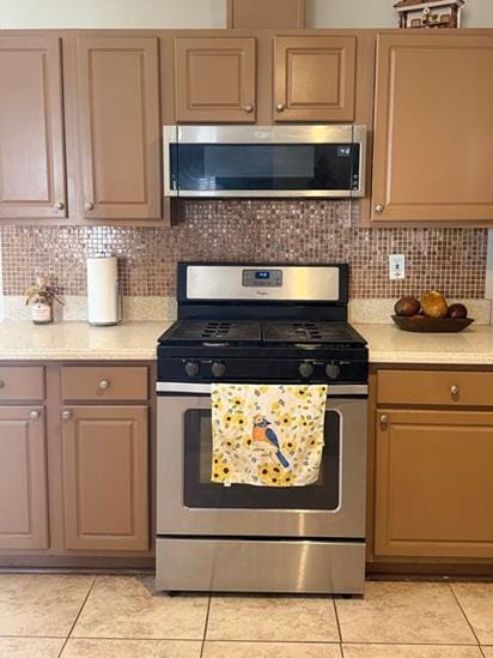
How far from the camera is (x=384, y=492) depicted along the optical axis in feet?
7.36

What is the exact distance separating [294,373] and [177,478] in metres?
0.59

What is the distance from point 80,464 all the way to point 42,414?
9.6 inches

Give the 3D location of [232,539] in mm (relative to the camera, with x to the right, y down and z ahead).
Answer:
(-51, 786, 2205)

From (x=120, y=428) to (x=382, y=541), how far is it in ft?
3.63

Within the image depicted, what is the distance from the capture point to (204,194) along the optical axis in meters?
2.28

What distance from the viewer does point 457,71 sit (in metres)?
2.22

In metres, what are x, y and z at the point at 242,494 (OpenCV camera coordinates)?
(-0.02, 0.61, 2.18)

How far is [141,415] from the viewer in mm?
2214

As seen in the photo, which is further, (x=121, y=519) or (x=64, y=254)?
(x=64, y=254)

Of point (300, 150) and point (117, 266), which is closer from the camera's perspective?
point (300, 150)

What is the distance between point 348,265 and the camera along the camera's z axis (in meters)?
2.65

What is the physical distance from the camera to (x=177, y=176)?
2272 mm

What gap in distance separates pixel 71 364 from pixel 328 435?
1.01 metres

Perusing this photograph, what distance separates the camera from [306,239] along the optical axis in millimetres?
2645

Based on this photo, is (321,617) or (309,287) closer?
(321,617)

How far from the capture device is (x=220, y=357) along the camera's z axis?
2.10 meters

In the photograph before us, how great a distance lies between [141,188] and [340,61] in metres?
0.96

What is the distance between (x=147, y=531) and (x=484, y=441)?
1.34 m

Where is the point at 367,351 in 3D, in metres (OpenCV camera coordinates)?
(0.45, 0.08, 2.11)

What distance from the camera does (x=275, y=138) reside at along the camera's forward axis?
7.25ft
